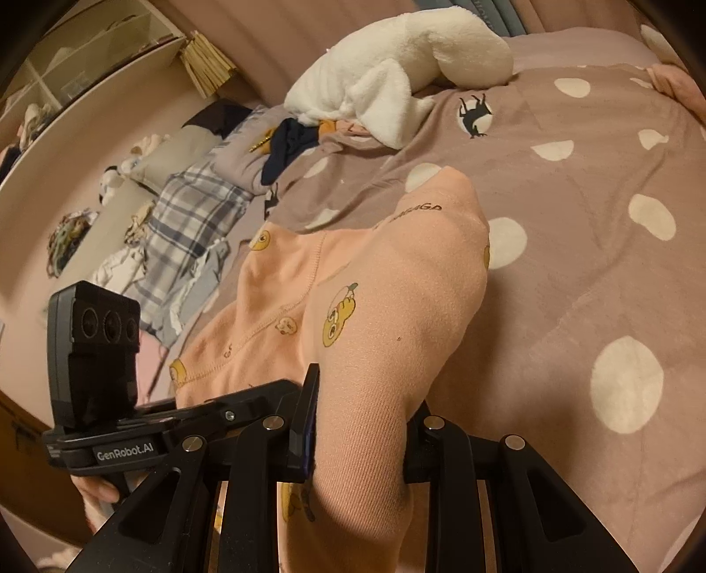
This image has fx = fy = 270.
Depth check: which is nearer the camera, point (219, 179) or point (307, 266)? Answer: point (307, 266)
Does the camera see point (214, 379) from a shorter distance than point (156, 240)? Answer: yes
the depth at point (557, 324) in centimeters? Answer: 15.9
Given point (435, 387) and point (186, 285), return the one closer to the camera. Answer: point (435, 387)
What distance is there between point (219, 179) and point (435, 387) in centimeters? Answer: 97.1
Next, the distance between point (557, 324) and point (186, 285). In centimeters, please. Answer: 77.5
